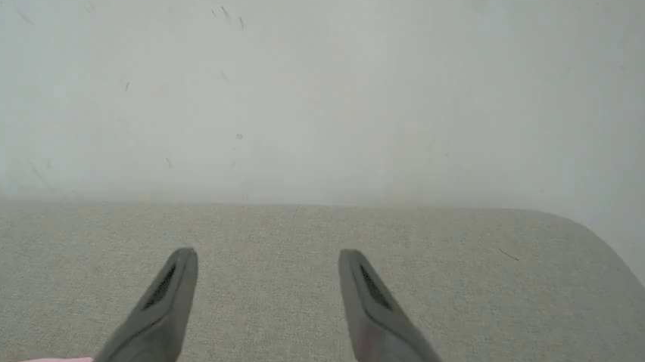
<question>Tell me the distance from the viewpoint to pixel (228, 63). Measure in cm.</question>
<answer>48.6 cm</answer>
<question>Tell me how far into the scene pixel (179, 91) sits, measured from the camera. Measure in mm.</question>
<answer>511 mm</answer>
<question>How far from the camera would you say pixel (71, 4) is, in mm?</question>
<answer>448 mm</answer>
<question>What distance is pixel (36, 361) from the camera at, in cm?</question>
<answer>24.9 cm</answer>
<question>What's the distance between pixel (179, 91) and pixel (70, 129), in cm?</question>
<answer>21.2 cm</answer>
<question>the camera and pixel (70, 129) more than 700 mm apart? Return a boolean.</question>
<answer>false</answer>
